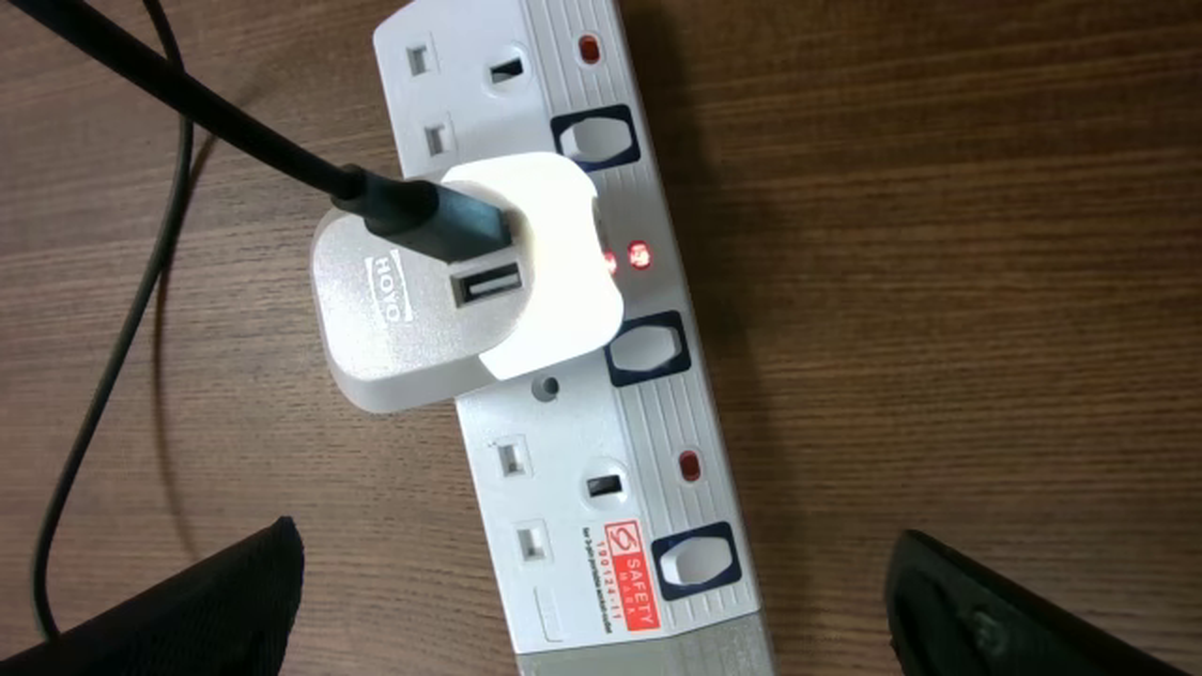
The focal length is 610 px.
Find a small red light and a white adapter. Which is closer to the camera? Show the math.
Small red light: pixel (641, 252), depth ≈ 15.3 cm
White adapter: pixel (436, 327), depth ≈ 12.5 cm
Depths: 12.5 < 15.3
Closer: white adapter
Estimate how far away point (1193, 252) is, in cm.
14.3
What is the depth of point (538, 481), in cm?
15.6
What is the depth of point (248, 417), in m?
0.206
